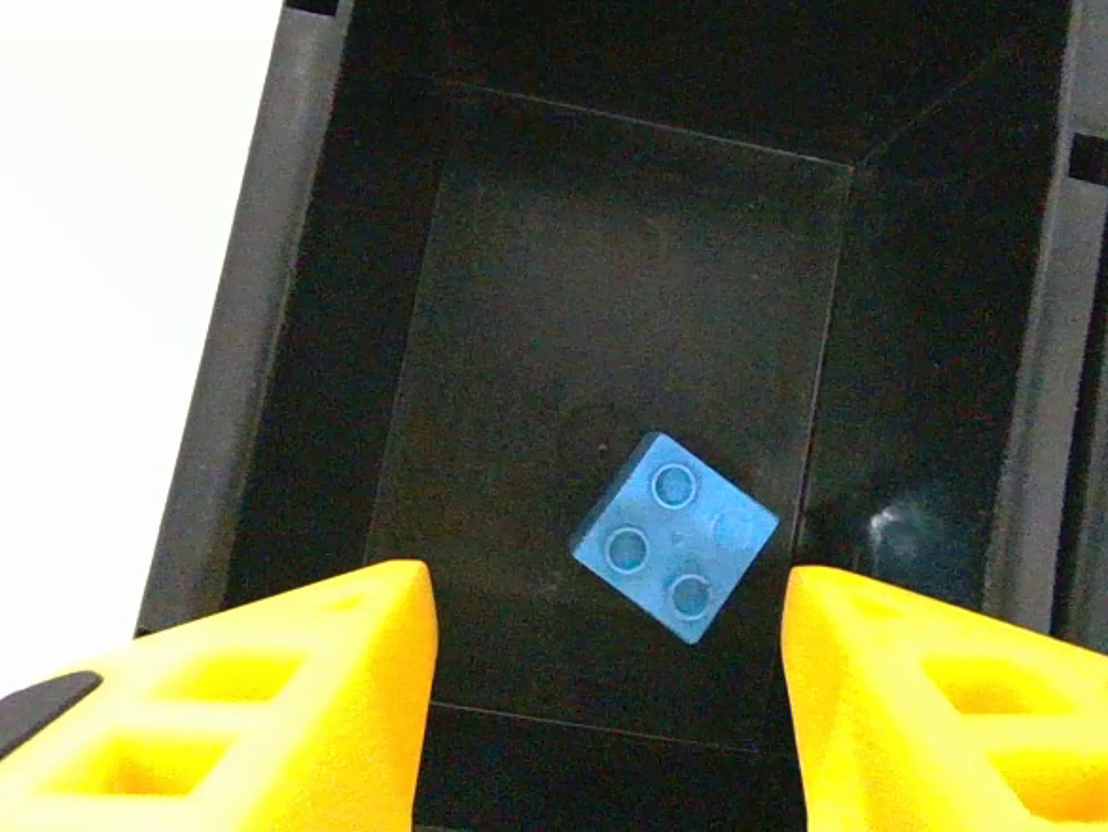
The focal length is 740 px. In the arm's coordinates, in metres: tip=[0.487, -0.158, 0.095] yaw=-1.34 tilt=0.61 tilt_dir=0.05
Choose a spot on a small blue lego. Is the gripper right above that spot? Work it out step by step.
Small blue lego: pixel (675, 539)
Where the gripper would land: (578, 542)
Gap right in the picture ≈ 0.020 m
Gap up in the picture ≈ 0.001 m
Picture right, in the arm's axes = (cos(yaw), sin(yaw)) = (cos(-1.34), sin(-1.34)) = (0.229, -0.973)
Picture up, in the arm's axes = (-sin(yaw), cos(yaw)) = (0.973, 0.229)
Move = gap right · picture right + gap up · picture up = 0.020 · (0.229, -0.973) + 0.001 · (0.973, 0.229) = (0.006, -0.019) m
Target = tip + move = (0.487, -0.158) + (0.006, -0.019) = (0.493, -0.177) m
Length of the move = √(0.006² + (-0.019)²) = 0.01992 m
Lined up (within 0.02 m)? 0.01992 < 0.02, so yes
